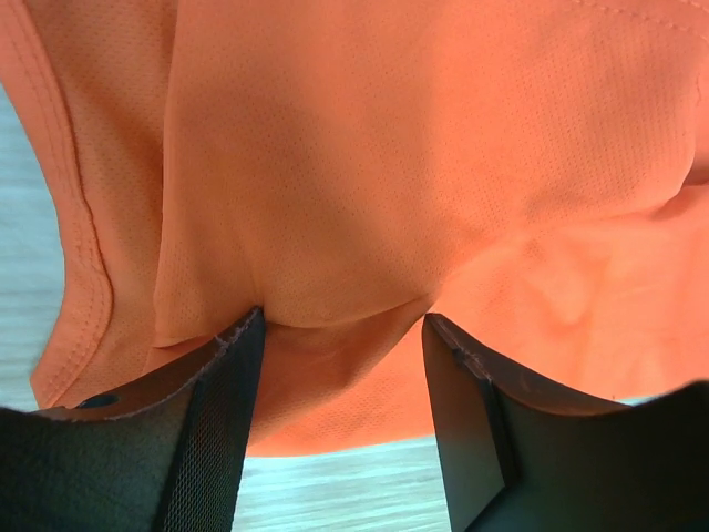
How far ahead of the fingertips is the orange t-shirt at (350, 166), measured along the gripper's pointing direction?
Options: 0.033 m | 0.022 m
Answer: 0.022 m
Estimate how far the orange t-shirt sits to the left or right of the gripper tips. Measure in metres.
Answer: 0.002 m right.
